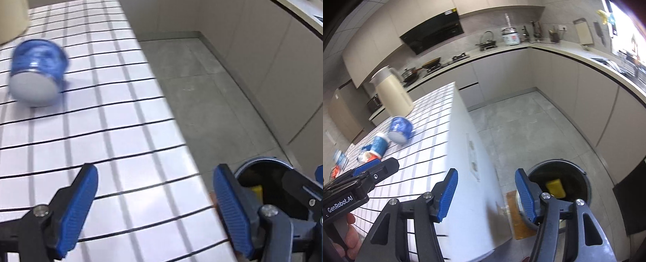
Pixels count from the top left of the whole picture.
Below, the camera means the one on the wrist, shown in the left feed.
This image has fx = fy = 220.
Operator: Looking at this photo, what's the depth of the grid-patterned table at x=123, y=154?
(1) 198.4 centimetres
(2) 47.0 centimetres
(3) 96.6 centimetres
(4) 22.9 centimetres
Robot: 4
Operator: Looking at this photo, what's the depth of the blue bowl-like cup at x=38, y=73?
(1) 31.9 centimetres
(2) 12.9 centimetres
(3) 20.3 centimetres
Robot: 3
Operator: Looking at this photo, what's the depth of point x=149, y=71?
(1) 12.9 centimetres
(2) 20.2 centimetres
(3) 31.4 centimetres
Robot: 3
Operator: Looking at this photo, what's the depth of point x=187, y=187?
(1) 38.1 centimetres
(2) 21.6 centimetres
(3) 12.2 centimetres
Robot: 2
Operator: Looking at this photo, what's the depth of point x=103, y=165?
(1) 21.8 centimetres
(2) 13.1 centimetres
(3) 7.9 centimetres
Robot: 1
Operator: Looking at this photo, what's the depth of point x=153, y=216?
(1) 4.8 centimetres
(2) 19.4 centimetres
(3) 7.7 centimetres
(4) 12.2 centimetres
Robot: 2
